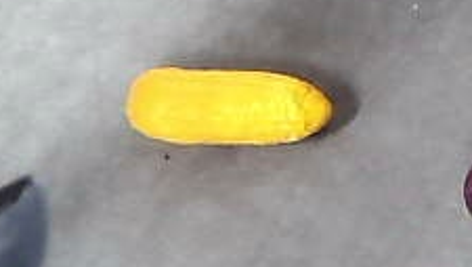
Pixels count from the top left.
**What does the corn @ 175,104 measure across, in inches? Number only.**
1.6

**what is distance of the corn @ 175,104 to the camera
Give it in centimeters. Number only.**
53.0

